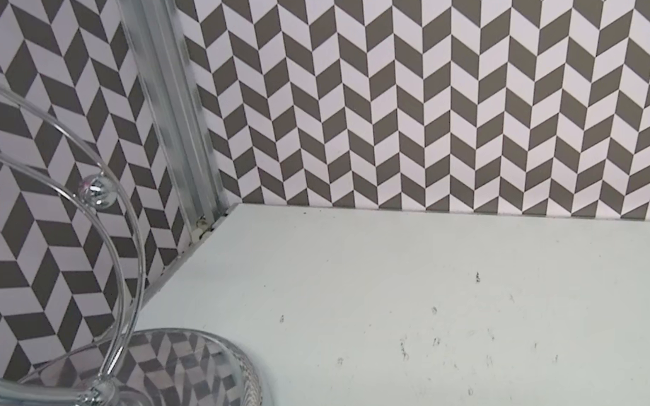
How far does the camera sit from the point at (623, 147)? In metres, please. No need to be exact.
The distance from the camera to the point at (623, 147) is 0.43 m.
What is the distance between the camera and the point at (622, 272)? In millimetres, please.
The z-distance from the camera to the point at (622, 272) is 359 mm.
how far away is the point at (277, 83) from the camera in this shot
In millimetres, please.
The distance from the camera to the point at (277, 83) is 517 mm.
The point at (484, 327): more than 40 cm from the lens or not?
no
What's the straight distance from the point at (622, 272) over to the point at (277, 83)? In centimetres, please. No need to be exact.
The estimated distance from the point at (277, 83) to the point at (622, 272) is 37 cm.
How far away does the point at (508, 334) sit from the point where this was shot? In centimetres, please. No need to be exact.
The depth of the point at (508, 334) is 31 cm.
